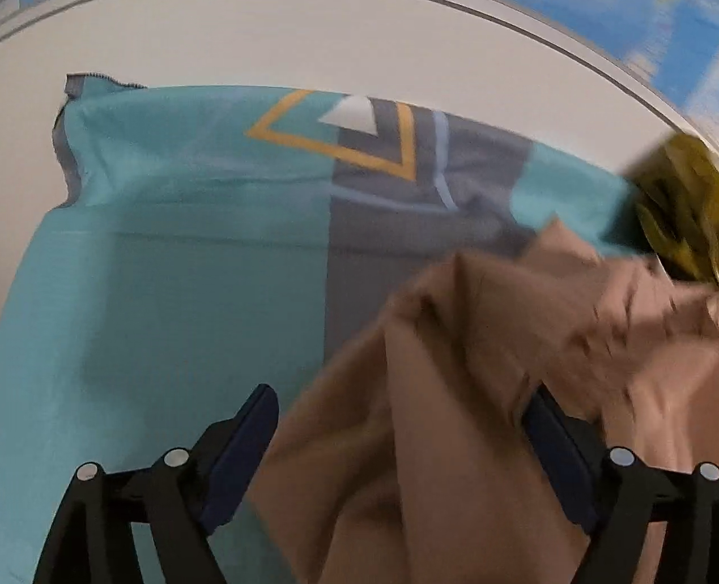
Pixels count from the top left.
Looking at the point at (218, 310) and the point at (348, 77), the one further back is the point at (348, 77).
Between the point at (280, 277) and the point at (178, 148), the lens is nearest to the point at (280, 277).
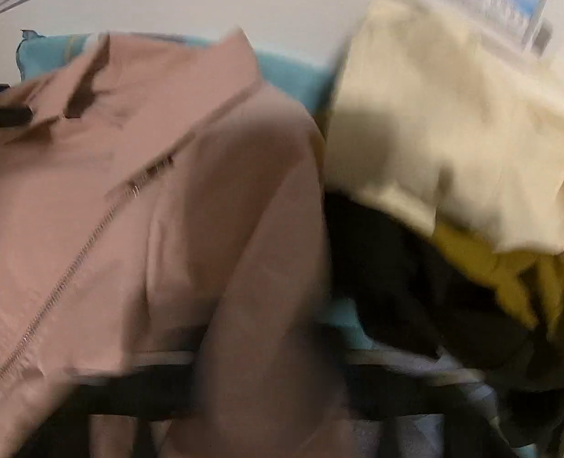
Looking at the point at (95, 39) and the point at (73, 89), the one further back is the point at (95, 39).
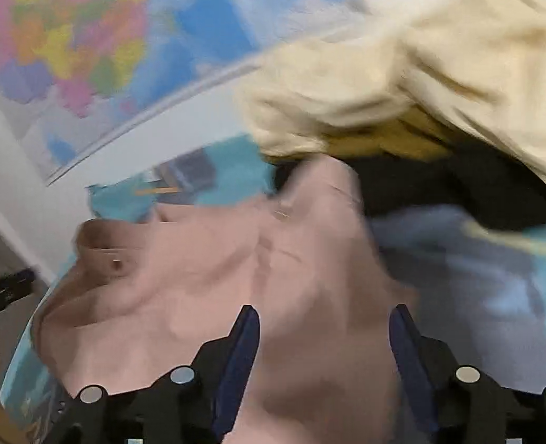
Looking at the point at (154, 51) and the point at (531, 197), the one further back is the point at (154, 51).
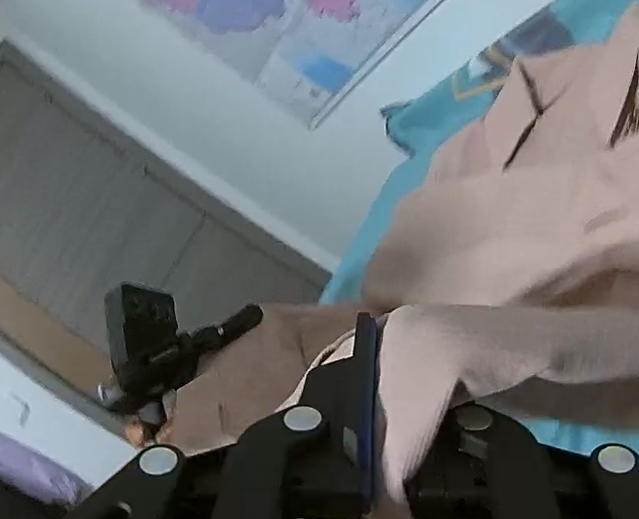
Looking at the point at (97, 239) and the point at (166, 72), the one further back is the point at (97, 239).
